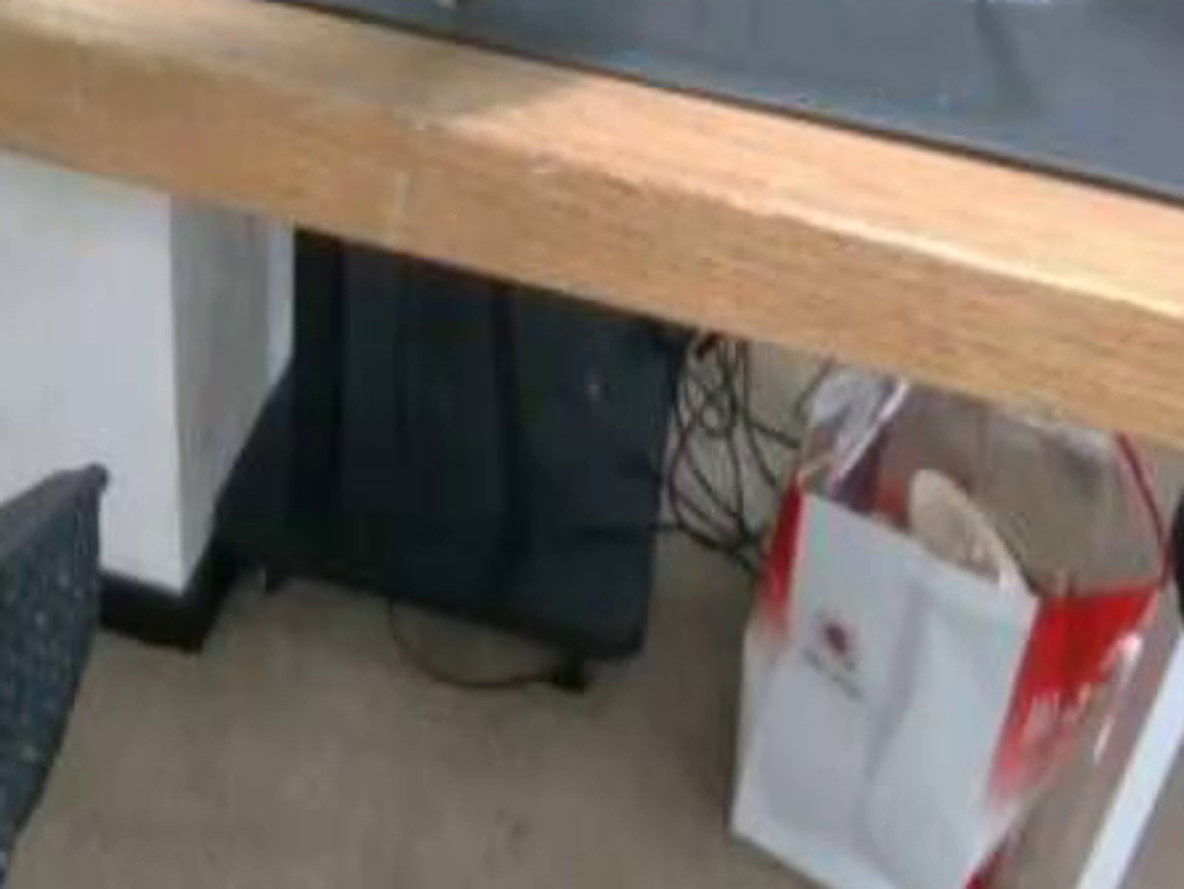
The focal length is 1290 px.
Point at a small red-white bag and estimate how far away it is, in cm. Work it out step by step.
Position in the image: (967, 558)
Edge pixels: (754, 608), (1100, 723)
Apparent span = √((1100 − 754)² + (723 − 608)²) = 365 px
True span ≈ 30.0 cm
Distance = focal length × true span ÷ apparent span = 1290 × 30.0 ÷ 365 = 106.0 cm
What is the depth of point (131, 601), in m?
1.30
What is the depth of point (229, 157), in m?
0.26
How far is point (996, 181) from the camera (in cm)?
26.2
